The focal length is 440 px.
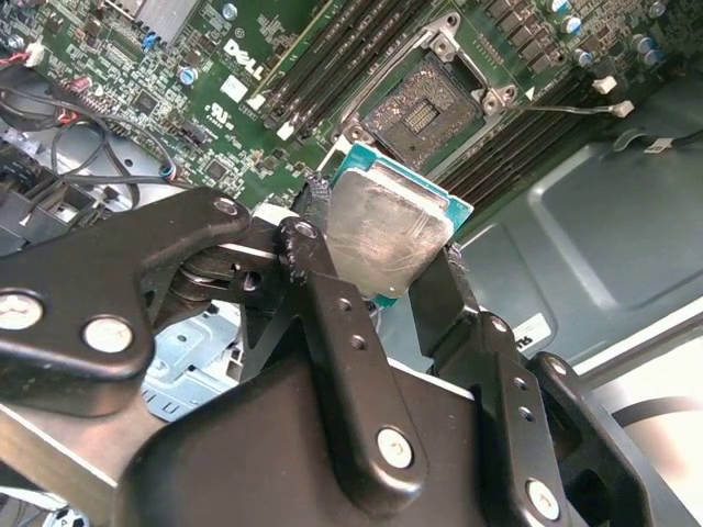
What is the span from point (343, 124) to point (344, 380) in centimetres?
22.8

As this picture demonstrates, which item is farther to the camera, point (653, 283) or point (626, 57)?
point (626, 57)

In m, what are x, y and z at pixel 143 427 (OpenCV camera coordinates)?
(-0.029, 0.023, 0.060)

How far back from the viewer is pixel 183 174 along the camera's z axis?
0.981 ft

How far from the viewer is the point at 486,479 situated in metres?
0.072

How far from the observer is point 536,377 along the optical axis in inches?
4.28

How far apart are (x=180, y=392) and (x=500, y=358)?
0.884 feet

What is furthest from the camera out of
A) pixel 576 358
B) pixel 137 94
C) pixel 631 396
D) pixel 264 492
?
pixel 631 396

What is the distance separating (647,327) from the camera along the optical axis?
17.6 centimetres

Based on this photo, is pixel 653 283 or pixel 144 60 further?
pixel 144 60

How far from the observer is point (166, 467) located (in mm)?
52

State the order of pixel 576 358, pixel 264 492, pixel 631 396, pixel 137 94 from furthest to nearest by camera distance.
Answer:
pixel 631 396 > pixel 137 94 > pixel 576 358 > pixel 264 492

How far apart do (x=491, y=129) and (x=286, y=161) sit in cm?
13.5

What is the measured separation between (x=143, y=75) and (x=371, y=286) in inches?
8.19

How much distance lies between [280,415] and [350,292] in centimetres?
3.2

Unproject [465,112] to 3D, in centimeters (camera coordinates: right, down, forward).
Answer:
(7.2, -9.2, 26.9)

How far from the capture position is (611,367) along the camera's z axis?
18.6cm

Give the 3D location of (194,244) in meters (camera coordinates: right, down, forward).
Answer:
(-0.031, -0.004, 0.089)

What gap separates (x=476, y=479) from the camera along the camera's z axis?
7.3 cm

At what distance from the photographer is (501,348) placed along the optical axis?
10.8 centimetres

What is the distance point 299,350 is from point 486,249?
24.2 centimetres

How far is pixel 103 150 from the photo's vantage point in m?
0.288

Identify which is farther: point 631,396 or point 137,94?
point 631,396
